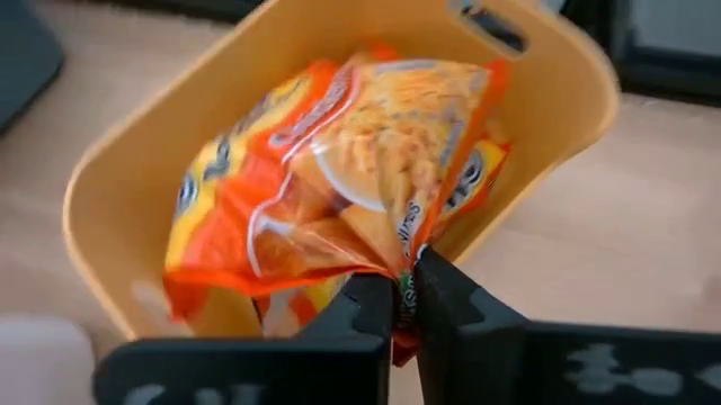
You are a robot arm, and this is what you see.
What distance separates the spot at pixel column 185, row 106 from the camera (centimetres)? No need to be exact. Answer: 17 cm
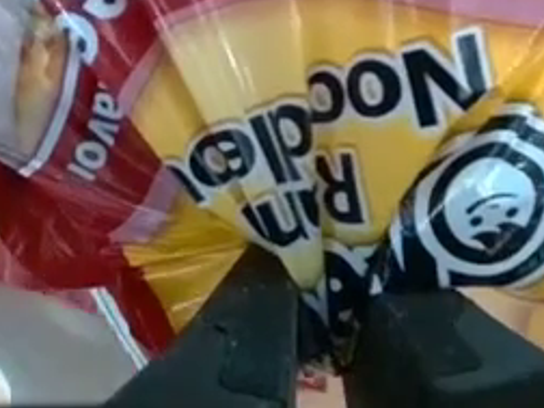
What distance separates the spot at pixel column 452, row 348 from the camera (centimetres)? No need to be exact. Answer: 7 cm
